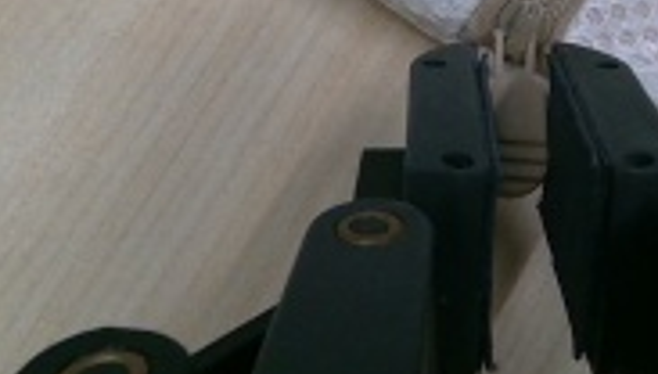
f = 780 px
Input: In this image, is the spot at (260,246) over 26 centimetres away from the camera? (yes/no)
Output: no
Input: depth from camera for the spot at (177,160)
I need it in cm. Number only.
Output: 12.2
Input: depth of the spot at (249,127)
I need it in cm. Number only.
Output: 12.3
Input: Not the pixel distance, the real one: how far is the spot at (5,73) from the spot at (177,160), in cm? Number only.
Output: 2.9
